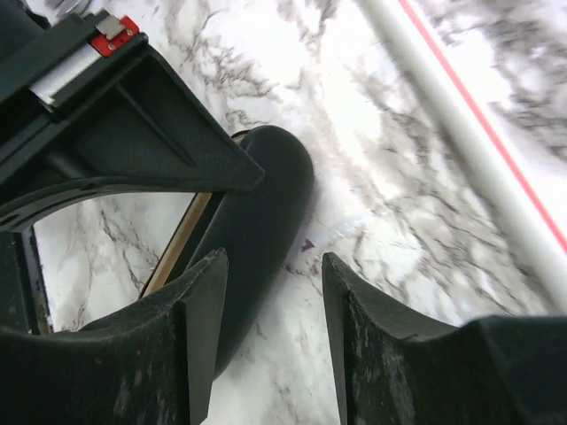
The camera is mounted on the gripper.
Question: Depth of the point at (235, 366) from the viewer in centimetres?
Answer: 23 centimeters.

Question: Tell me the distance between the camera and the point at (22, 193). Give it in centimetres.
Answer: 14 centimeters.

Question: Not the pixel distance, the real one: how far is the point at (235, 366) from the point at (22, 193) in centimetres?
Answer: 16 centimeters.

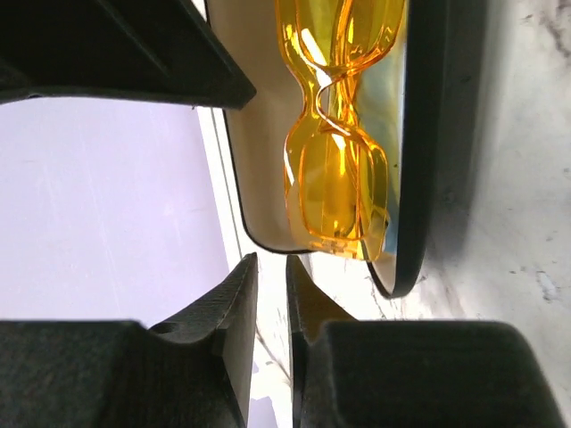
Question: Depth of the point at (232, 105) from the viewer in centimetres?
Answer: 15 centimeters.

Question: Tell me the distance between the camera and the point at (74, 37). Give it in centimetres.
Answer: 12 centimeters.

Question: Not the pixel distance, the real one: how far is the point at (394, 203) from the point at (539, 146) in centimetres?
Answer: 4 centimeters.

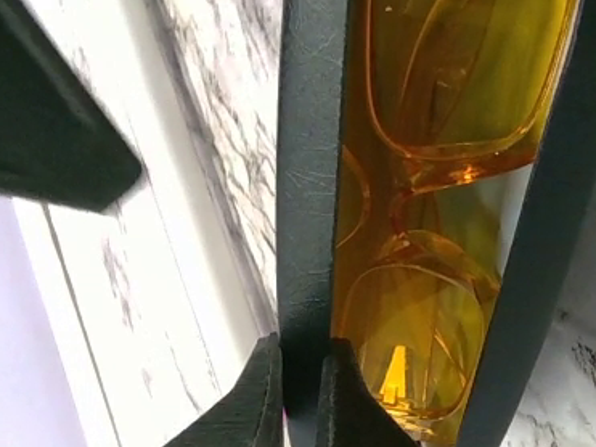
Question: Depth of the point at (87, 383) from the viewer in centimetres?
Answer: 60 centimeters.

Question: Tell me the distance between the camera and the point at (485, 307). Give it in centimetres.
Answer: 13 centimeters.

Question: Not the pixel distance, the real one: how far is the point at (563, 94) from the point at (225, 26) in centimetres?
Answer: 19 centimeters.

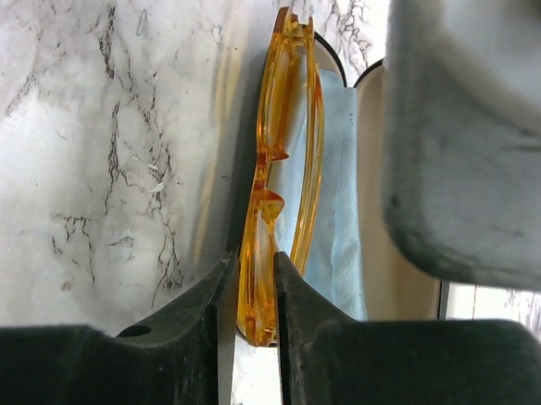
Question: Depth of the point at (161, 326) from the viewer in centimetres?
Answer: 7 centimeters.

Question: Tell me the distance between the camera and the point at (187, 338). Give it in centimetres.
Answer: 7 centimeters.

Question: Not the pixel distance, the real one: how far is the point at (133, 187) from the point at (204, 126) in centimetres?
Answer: 5 centimeters.

